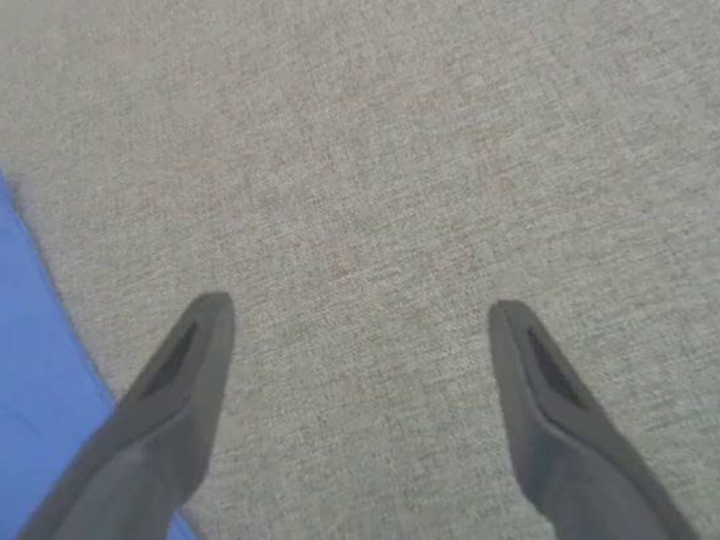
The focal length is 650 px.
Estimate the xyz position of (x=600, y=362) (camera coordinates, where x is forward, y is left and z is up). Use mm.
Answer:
(130, -48, -18)

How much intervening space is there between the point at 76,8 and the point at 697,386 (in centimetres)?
27.1

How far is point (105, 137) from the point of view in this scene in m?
0.213

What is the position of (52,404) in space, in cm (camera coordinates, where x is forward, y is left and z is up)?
(17.1, 8.2, -3.6)

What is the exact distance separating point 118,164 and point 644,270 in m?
0.157

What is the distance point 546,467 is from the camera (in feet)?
0.280

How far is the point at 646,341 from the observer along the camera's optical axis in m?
0.129

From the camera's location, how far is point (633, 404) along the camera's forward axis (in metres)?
0.125

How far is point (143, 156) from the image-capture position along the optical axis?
202mm

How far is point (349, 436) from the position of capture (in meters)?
0.141

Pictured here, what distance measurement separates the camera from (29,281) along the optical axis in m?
0.193

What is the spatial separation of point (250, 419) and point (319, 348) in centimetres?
2.3

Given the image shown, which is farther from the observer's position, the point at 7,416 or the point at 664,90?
the point at 7,416

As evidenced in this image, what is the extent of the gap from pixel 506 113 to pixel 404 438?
0.083 meters

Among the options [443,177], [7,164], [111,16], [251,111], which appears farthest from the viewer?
[111,16]

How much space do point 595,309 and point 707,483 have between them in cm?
3.7

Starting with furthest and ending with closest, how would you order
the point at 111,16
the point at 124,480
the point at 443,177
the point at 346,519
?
the point at 111,16 → the point at 443,177 → the point at 346,519 → the point at 124,480

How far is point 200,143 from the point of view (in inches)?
7.67

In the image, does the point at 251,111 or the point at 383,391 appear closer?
the point at 383,391

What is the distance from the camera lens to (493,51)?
17.2cm

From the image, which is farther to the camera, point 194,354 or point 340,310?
point 340,310

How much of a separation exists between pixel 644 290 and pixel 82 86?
0.203 metres

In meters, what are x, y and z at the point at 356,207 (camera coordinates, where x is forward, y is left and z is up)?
(0.165, 0.001, 0.016)
